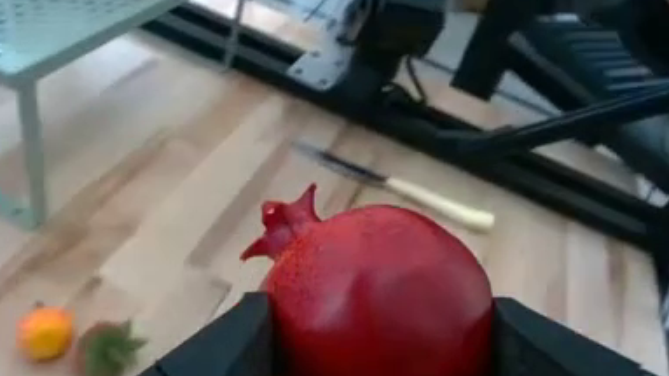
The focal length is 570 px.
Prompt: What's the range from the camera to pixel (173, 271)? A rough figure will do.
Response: The depth is 41 cm.

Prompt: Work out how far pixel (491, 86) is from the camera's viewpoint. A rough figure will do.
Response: 87 cm from the camera.

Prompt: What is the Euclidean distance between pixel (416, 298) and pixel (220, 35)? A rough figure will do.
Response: About 62 cm, straight-line.

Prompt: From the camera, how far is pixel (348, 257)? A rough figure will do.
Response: Looks like 10 cm.

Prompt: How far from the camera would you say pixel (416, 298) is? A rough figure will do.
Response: Close to 9 cm.

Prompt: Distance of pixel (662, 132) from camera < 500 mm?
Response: no

